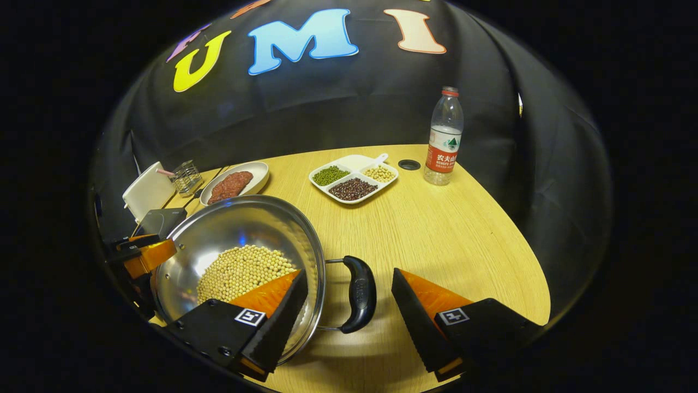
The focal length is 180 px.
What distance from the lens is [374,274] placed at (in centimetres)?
19.8

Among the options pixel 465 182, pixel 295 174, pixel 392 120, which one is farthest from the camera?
pixel 392 120

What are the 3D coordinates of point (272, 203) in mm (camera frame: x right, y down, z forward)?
(-102, 5, 214)

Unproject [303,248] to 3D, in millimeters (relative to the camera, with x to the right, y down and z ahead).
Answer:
(-52, 60, 183)

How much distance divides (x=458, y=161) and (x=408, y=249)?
527 millimetres

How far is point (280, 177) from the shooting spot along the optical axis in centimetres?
43.5

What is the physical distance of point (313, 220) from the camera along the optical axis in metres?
0.292

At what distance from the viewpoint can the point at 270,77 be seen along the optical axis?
37.9cm

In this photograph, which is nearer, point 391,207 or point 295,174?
point 391,207

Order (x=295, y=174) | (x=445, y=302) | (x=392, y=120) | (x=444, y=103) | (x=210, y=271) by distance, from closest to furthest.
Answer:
(x=445, y=302) → (x=210, y=271) → (x=444, y=103) → (x=295, y=174) → (x=392, y=120)

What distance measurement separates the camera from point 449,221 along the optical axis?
0.827ft

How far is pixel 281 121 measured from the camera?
495 millimetres

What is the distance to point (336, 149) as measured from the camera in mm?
547

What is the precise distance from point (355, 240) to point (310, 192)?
0.171 meters

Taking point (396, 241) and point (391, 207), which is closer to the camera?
point (396, 241)

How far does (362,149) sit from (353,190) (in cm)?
26.3

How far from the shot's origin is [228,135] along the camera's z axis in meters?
0.503

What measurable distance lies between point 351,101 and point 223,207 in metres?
0.478

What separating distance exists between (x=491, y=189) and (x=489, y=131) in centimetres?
31.0

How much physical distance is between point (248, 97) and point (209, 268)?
0.573 metres

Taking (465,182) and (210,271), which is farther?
(465,182)

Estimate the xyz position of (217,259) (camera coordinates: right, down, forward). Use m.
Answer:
(-0.212, 0.107, 0.206)

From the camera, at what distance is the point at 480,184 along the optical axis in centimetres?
60.1
